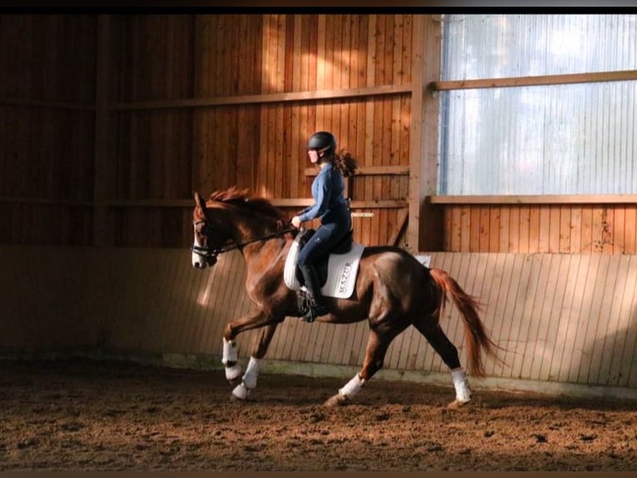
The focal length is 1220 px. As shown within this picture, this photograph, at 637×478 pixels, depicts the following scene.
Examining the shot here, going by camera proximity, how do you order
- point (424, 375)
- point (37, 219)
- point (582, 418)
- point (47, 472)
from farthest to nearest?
point (37, 219) > point (424, 375) > point (582, 418) > point (47, 472)

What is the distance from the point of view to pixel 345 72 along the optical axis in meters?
13.3

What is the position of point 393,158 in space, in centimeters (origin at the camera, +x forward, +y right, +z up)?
(1288, 79, 85)

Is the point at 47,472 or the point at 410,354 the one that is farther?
the point at 410,354

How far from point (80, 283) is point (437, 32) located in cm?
534

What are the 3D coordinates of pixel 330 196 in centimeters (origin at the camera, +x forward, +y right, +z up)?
(962, 9, 33)

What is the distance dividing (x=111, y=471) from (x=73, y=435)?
72.1 inches

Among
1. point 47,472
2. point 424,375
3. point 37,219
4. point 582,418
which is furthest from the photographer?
point 37,219

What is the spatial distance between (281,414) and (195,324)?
14.5 feet

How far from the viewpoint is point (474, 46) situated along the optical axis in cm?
1249

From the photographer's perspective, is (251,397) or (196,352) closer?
(251,397)

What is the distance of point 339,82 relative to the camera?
13336mm

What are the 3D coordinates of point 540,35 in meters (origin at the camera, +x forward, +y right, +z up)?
(12.03, 2.19, 2.01)

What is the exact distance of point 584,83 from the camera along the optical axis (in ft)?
38.4

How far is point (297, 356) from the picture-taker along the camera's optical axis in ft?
42.0

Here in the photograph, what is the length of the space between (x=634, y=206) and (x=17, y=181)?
7.25 metres

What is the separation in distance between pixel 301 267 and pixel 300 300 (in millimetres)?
294

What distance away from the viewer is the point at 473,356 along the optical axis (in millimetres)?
9711

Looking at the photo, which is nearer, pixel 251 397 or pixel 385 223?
pixel 251 397

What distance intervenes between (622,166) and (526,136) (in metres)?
1.07

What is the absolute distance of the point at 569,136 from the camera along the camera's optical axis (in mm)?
11851

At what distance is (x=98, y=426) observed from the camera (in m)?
8.69

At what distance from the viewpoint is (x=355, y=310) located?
989 centimetres
